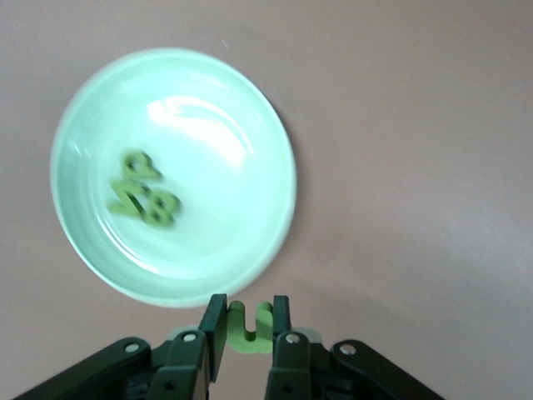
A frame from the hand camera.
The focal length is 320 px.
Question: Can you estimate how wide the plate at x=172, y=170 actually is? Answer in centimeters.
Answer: ~20.5 cm.

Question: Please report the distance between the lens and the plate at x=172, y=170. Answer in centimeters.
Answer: ~27.3 cm.

